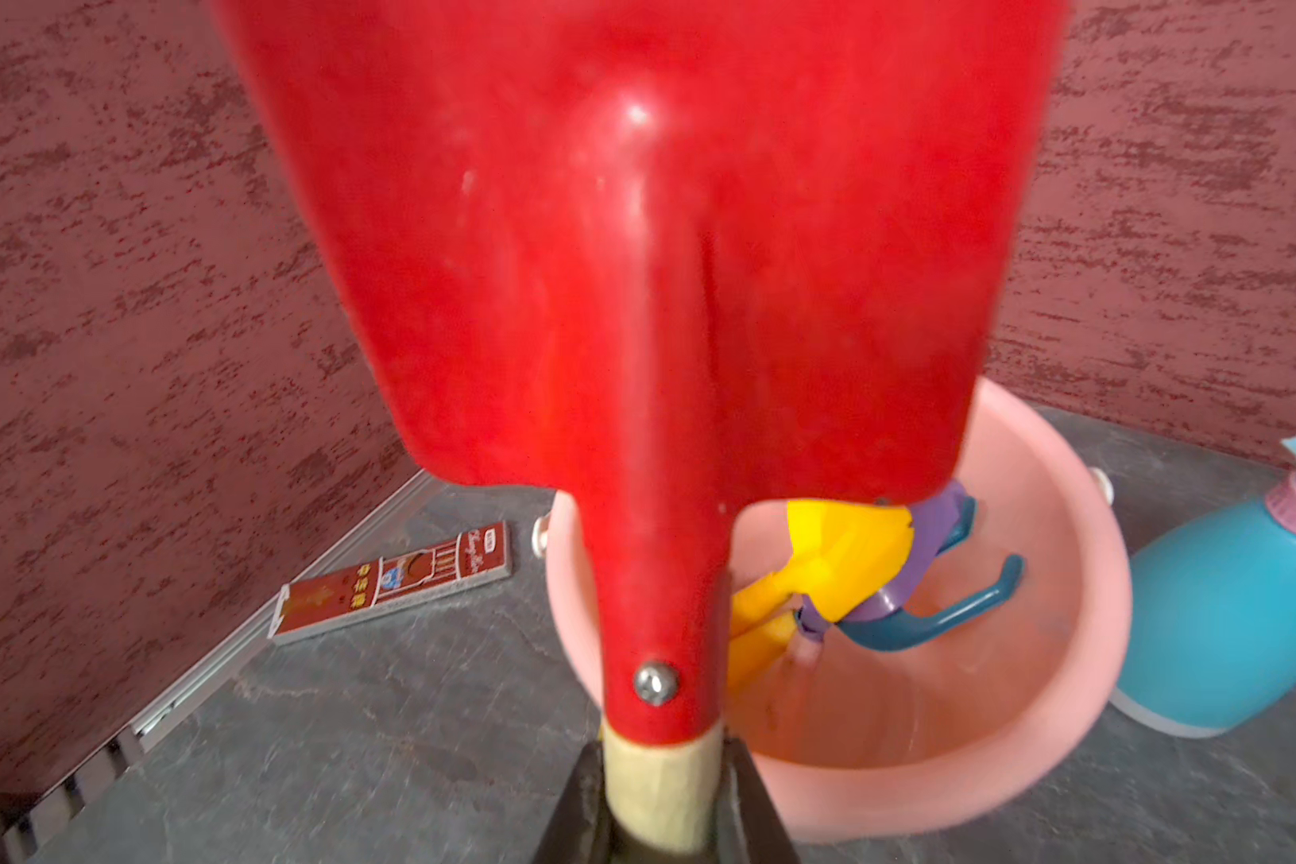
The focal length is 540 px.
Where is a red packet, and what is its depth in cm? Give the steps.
Location: (385, 584)
Edges: (274, 617), (510, 548)
Span in pixels = sqrt((510 - 274)^2 + (617 - 548)^2) = 246 px
Actual span: about 19.4 cm
Distance from the camera = focal length * actual span / span in pixels = 540 * 19.4 / 246 = 42.6 cm
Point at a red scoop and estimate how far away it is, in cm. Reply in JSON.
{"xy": [661, 220], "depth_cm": 5.4}
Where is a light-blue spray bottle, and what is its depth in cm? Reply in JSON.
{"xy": [1243, 581], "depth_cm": 24.0}
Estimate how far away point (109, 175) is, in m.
0.351
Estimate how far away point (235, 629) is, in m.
0.480
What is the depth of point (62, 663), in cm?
41.2
